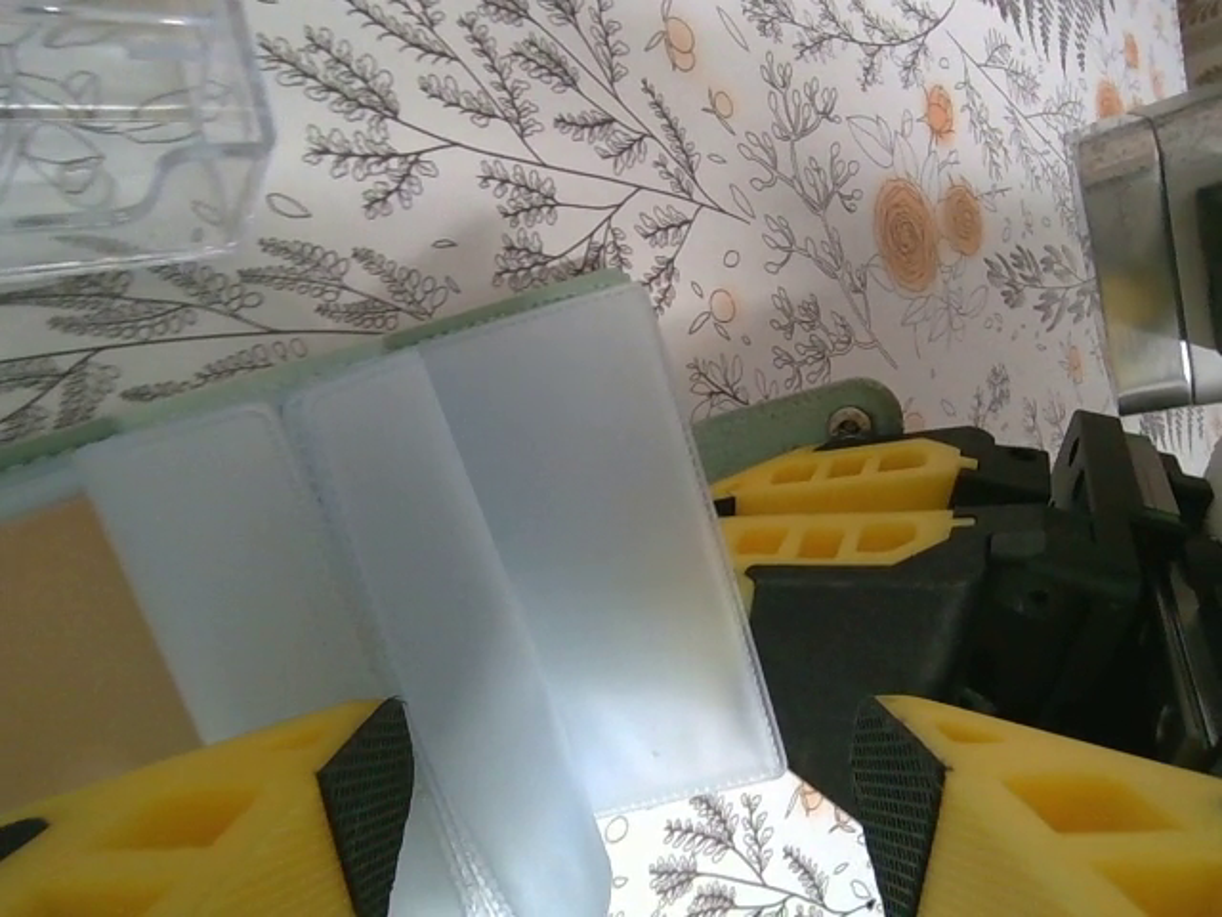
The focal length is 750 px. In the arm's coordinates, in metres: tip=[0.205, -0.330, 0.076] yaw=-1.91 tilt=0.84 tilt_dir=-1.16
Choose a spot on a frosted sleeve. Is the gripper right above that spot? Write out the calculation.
Frosted sleeve: pixel (556, 537)
Going straight down, the gripper lands at: (515, 694)
Offset right in the image ≈ 0.004 m
Offset up in the image ≈ 0.024 m
Image right, in the arm's axes = (cos(yaw), sin(yaw)) = (cos(-1.91), sin(-1.91)) = (-0.333, -0.943)
Image up, in the arm's axes = (-sin(yaw), cos(yaw)) = (0.943, -0.333)
Move = offset right * image right + offset up * image up = 0.004 * (-0.333, -0.943) + 0.024 * (0.943, -0.333) = (0.021, -0.012) m
New position = tip + move = (0.205, -0.330) + (0.021, -0.012) = (0.226, -0.342) m
Distance to move = sqrt(0.021^2 + (-0.012)^2) = 0.024 m
Lined up (within 0.02 m)? 0.024 >= 0.02, so no
